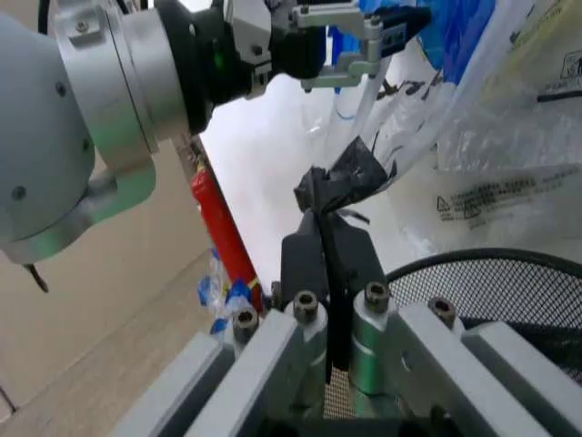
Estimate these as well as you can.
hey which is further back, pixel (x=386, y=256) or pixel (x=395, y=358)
pixel (x=386, y=256)
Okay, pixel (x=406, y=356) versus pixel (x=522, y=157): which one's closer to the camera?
pixel (x=406, y=356)
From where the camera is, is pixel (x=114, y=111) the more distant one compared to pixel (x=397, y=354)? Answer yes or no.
yes
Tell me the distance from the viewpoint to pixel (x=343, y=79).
220 mm
